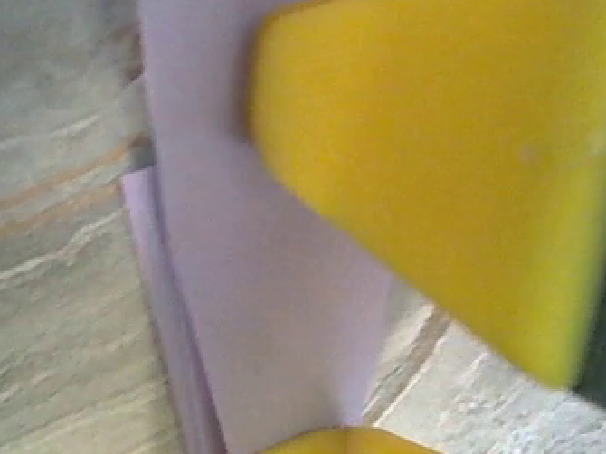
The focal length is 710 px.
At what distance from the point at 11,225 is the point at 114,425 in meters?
0.025

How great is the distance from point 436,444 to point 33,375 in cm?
6.9

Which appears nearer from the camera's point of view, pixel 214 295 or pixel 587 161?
pixel 587 161

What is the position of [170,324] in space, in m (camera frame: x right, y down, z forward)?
(-0.014, 0.011, 0.078)

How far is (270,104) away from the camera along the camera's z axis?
7.0 centimetres

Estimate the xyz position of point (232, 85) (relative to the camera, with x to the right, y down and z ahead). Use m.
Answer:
(-0.007, -0.015, 0.074)

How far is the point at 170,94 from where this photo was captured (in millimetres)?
71

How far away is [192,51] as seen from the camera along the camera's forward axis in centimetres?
7.1

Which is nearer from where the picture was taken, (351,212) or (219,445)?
(351,212)

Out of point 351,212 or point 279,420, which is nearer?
point 351,212

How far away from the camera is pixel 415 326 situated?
0.105 meters

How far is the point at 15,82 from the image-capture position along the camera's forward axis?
0.205 feet

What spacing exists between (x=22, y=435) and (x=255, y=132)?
1.47 inches

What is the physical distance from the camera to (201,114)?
0.240 ft

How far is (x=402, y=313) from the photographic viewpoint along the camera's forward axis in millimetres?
102

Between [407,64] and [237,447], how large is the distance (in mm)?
52

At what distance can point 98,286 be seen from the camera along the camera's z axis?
2.83 inches

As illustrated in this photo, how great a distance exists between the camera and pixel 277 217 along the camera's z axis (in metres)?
0.083

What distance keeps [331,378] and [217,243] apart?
27mm

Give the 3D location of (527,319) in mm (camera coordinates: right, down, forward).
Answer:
(17, 7, 53)
